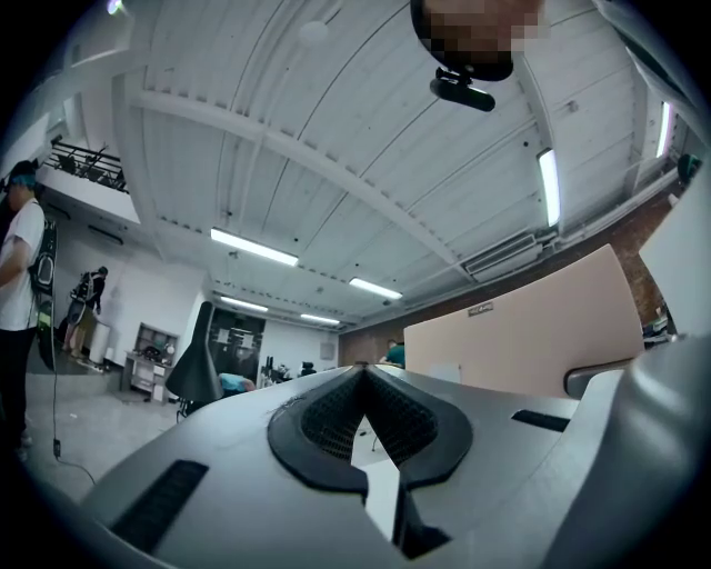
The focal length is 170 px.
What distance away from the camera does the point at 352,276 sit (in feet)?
11.286

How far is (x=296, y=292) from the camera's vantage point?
4134 mm

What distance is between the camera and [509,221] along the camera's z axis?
201.2cm

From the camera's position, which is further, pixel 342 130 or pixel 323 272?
pixel 323 272

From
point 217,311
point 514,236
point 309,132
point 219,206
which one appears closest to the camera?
point 309,132

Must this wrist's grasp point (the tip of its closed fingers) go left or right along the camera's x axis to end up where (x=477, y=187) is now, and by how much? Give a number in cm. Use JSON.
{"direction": "right", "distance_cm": 138.5}

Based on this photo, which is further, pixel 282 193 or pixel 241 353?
pixel 241 353

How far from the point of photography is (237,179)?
4.865ft

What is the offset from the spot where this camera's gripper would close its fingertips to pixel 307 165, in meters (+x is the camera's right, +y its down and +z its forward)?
(-0.498, -1.128, 1.201)

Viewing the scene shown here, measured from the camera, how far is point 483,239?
7.934 feet

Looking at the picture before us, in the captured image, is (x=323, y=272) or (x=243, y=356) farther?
(x=243, y=356)

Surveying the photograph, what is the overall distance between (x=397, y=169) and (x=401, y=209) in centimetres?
53.9

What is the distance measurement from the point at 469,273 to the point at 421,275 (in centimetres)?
98.8

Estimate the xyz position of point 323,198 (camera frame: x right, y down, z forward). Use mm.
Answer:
(-442, -1007, 1855)

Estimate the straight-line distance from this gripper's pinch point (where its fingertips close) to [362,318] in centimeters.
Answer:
580.8

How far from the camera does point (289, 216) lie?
2.052 m

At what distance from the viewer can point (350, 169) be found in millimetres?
1553

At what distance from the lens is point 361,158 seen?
145.0 cm

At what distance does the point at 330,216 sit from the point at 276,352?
14.756 ft

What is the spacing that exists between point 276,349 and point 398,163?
5440 millimetres

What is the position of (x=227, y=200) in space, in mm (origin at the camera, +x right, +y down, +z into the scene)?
(-1719, -1060, 1699)

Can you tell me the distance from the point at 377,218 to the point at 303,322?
4.328m

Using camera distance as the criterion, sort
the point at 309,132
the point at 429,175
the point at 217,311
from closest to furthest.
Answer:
the point at 309,132
the point at 429,175
the point at 217,311

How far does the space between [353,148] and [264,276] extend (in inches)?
121.58

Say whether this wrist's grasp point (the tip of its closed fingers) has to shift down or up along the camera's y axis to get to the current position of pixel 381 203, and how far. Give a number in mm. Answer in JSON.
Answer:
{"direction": "up", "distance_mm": 928}

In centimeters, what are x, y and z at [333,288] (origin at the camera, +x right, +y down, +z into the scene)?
(-63.5, 13.0, 390.1)

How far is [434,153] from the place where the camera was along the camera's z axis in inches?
53.43
